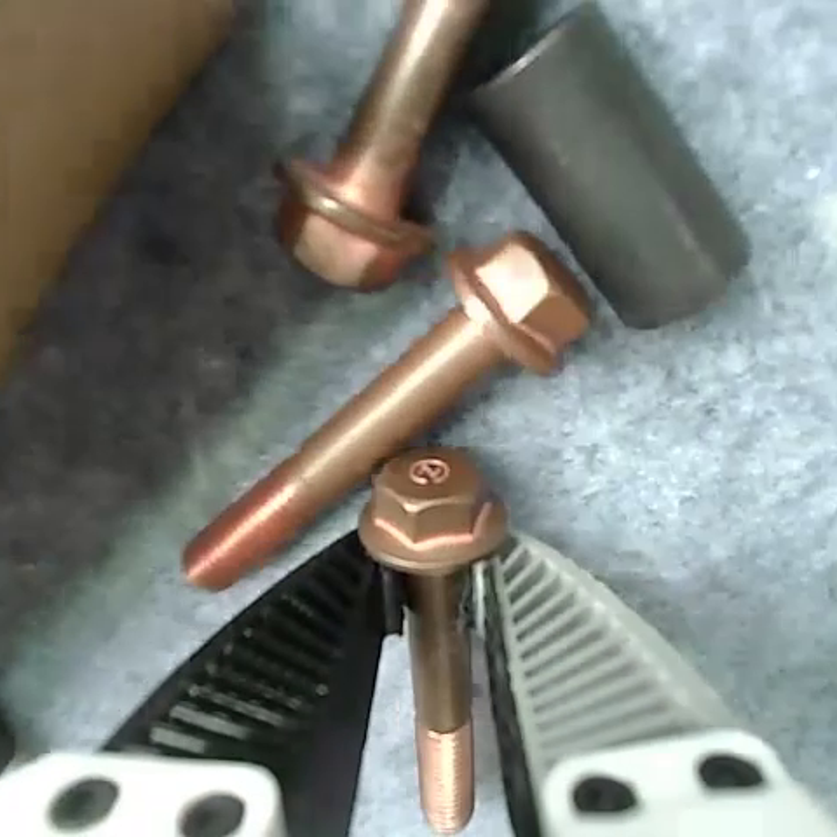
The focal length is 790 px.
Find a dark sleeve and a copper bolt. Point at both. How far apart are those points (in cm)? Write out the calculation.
Dark sleeve: at (604, 166), depth ≈ 9.7 cm
Copper bolt: at (435, 525), depth ≈ 10.8 cm
Gap across the image ≈ 5.0 cm
Depth gap = 10.8 - 9.7 = 1.1 cm
Straight-line distance = √(gap across the image² + depth gap²) = √(5.0² + 1.1²) = 5.1 cm
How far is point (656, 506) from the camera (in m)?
0.12
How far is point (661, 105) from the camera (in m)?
0.10
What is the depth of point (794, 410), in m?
0.12
